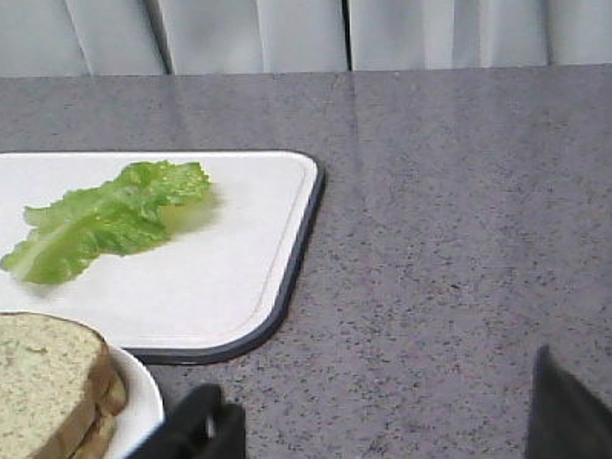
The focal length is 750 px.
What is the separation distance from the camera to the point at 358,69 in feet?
2.561

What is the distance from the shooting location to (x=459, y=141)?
2.072ft

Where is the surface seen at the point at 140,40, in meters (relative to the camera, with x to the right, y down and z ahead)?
(-0.171, -0.196, 0.803)

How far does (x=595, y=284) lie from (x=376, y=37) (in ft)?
1.298

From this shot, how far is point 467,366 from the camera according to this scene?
413 mm

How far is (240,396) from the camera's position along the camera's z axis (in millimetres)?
414

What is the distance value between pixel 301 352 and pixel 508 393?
0.119 meters

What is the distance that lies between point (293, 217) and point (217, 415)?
17.50 inches

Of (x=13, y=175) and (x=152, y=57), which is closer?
(x=13, y=175)

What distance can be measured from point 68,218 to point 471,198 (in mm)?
288

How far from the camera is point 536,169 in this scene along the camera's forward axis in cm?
58.0

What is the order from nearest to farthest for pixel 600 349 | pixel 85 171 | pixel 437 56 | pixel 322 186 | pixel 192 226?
1. pixel 600 349
2. pixel 192 226
3. pixel 322 186
4. pixel 85 171
5. pixel 437 56

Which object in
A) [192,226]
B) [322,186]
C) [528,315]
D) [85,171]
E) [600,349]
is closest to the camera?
[600,349]

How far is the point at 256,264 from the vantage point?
0.503 meters

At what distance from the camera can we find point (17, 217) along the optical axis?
0.590 metres

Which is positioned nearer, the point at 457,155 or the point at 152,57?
the point at 457,155

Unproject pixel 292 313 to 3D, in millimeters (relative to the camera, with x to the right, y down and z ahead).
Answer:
(-8, 52, 467)

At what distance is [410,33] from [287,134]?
0.604 ft

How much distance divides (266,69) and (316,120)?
0.448 ft

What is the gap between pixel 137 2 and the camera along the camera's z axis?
0.783 meters

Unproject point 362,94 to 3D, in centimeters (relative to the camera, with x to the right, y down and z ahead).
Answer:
(5.5, -13.1, 73.1)

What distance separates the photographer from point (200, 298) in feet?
1.572

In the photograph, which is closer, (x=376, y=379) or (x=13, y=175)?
(x=376, y=379)
